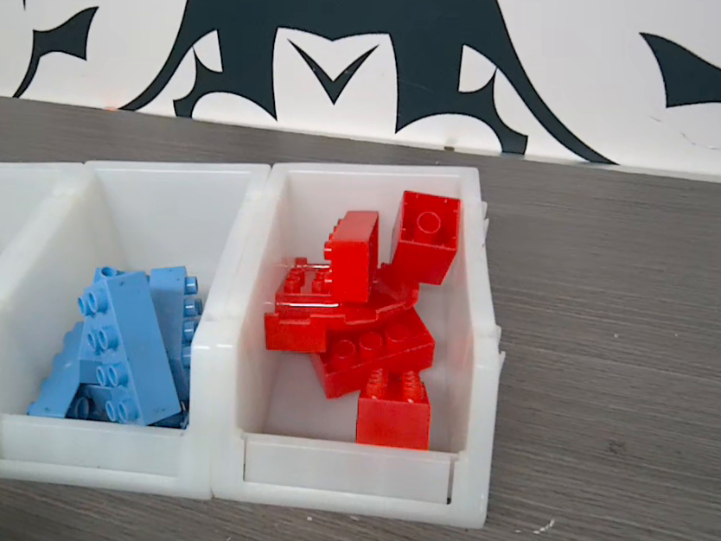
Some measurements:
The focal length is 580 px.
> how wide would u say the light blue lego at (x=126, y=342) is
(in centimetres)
3.3 cm
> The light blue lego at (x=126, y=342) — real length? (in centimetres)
7.8 cm
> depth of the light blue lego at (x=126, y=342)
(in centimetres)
27.4 cm
